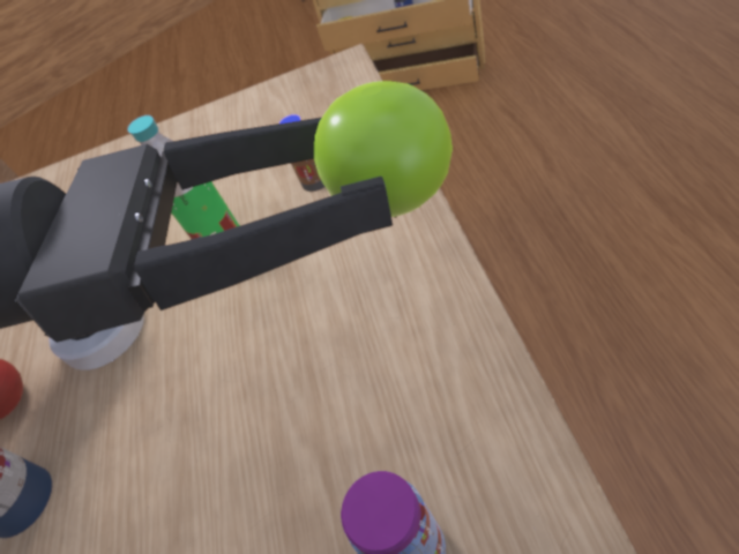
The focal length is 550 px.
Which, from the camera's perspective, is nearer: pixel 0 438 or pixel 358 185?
pixel 358 185

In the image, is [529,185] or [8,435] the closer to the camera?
[8,435]

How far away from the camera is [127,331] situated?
687mm

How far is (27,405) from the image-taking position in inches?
26.92

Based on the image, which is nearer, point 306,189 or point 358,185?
point 358,185

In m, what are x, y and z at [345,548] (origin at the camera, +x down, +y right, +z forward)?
(0.240, -0.021, 0.484)

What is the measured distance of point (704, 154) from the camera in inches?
71.36

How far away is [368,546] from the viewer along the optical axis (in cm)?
36.7

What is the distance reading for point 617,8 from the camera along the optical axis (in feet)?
8.03

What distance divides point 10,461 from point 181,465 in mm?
170

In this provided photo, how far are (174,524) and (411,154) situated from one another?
0.46m

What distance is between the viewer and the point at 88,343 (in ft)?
2.21

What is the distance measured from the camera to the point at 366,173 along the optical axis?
262 mm

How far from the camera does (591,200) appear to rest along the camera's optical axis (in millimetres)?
1816

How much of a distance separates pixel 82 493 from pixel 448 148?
0.55m

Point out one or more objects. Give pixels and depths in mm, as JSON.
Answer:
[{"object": "jar", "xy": [389, 517], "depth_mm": 374}]

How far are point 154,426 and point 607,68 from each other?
7.334 feet

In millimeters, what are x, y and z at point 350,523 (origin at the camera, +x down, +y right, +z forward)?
(170, -13, 379)
